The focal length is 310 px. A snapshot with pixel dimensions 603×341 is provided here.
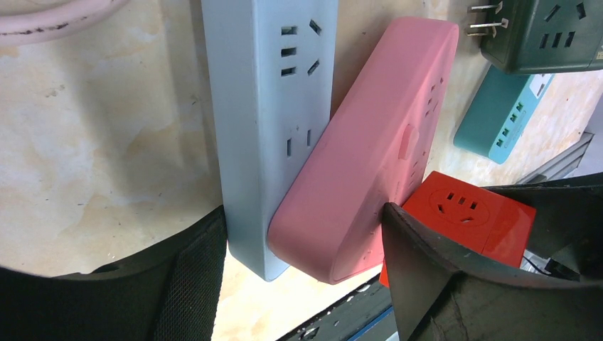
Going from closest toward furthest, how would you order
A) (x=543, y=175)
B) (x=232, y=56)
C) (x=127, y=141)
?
(x=232, y=56), (x=127, y=141), (x=543, y=175)

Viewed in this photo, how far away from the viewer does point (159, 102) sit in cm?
11.5

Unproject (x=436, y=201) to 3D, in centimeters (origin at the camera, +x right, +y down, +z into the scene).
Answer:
(7.2, 1.7, 17.0)

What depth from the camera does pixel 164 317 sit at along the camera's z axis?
76 mm

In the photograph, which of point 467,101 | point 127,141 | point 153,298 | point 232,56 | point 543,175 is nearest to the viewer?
point 153,298

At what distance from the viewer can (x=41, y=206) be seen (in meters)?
0.106

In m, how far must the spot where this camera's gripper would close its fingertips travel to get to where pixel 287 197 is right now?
0.032

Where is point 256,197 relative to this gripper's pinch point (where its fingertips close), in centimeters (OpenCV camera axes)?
(-1.9, -0.9, -3.6)

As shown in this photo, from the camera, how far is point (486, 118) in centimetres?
24.7

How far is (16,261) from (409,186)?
0.174 meters

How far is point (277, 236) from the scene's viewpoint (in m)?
0.118

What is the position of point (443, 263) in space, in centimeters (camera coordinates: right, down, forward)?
(3.6, 2.5, 8.1)

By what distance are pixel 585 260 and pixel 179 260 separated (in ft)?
0.696

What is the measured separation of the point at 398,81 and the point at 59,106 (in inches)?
4.92

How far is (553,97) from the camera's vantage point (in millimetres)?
373

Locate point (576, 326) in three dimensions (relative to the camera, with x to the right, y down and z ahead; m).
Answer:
(0.041, 0.024, 0.046)

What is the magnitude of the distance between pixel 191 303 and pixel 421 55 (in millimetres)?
133

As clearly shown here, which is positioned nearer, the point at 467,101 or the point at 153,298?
the point at 153,298

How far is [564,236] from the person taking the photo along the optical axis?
171 millimetres

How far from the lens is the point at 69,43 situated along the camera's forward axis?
0.093 metres

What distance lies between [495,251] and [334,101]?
4.24 inches

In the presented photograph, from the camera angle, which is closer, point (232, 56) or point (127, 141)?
point (232, 56)

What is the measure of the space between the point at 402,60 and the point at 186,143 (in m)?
0.101

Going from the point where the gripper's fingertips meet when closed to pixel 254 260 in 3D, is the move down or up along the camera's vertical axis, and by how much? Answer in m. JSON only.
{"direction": "down", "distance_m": 0.019}

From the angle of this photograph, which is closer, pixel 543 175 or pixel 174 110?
pixel 174 110

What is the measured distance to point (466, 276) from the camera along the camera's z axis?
0.070 meters

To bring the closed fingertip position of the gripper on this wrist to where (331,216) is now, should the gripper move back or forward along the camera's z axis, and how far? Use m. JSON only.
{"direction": "back", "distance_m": 0.037}
